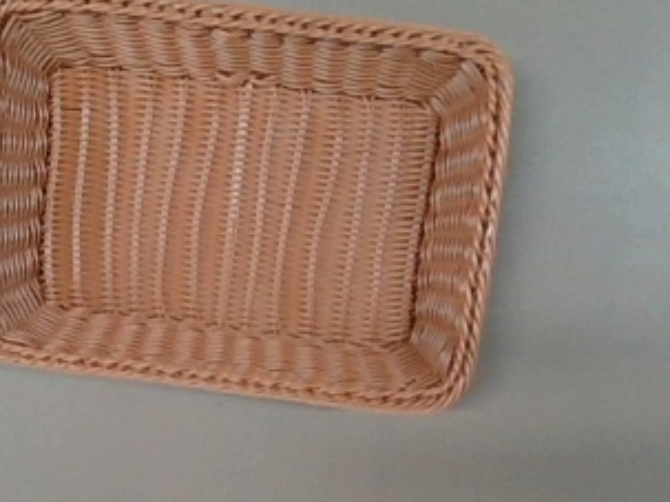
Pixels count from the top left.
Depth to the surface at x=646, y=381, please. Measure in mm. Approximately 642 mm.
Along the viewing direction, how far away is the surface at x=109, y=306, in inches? Looks like 24.3 in.
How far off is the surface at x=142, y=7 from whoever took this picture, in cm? 56.0 cm.
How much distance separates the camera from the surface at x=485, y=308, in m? Around 0.573 m.
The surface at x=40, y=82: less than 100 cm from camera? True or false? True
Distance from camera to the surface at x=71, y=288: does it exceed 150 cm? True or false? False
